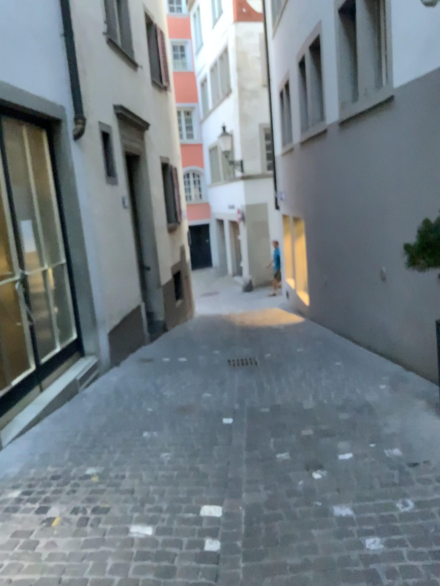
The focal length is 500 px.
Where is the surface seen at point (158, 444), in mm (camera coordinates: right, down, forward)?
(-434, 1125, 3533)

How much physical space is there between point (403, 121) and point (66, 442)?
13.1 ft

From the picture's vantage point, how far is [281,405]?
4.29 m

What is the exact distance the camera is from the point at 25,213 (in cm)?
455

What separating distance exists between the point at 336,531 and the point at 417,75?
149 inches

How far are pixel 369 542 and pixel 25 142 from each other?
426 cm

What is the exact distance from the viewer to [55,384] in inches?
191

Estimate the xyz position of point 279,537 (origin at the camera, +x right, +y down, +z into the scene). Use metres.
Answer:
(0.28, 1.17, 2.29)

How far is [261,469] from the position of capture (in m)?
3.04

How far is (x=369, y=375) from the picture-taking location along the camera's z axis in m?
4.90

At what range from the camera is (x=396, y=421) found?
142 inches

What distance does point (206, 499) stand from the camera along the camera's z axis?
270 centimetres

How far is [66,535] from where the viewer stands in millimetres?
2398

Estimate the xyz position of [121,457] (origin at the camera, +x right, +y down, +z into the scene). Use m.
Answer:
(-0.65, 1.15, 3.32)

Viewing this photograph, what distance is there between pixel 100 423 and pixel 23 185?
88.7 inches

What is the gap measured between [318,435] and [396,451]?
1.92ft

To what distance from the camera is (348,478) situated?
2.80 meters

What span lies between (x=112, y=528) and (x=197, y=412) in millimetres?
1821
